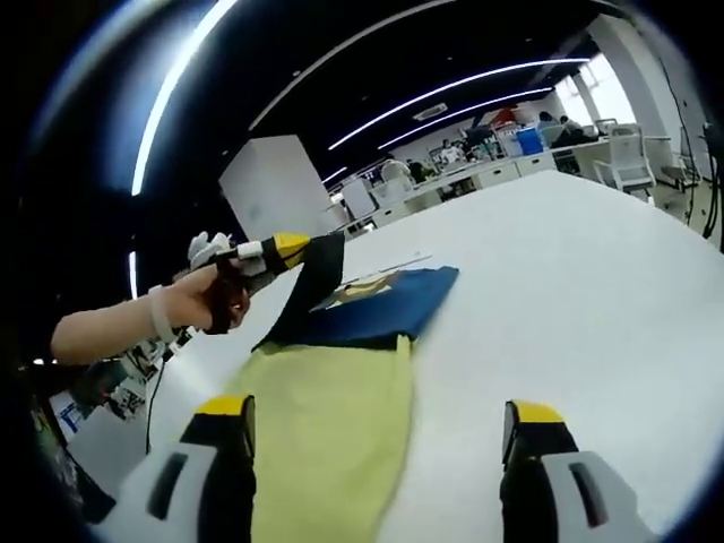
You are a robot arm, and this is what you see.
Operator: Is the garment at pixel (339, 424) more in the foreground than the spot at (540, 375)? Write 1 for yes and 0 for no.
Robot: 0
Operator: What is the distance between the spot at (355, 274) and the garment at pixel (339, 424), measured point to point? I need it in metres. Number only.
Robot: 0.420
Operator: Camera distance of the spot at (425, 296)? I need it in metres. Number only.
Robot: 0.286
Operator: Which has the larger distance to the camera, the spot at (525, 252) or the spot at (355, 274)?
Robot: spot at (355, 274)
